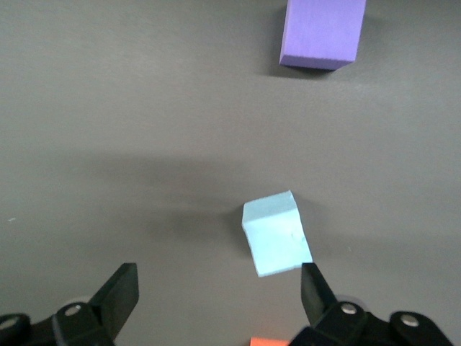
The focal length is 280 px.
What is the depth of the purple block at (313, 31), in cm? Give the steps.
Real size: about 6.4 cm
Endpoints: (284, 28), (360, 36)
Size in the image = sqrt((360 - 284)^2 + (36 - 28)^2) = 76 px
Distance from the camera = focal length * real size / size in the image = 280 * 6.4 / 76 = 23.6 cm
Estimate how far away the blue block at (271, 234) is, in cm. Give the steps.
Real size: about 5.4 cm
Endpoints: (247, 242), (301, 226)
Size in the image = sqrt((301 - 247)^2 + (242 - 226)^2) = 56 px
Distance from the camera = focal length * real size / size in the image = 280 * 5.4 / 56 = 27.0 cm
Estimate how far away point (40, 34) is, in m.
0.316
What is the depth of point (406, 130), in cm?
30.1
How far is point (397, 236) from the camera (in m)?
0.328
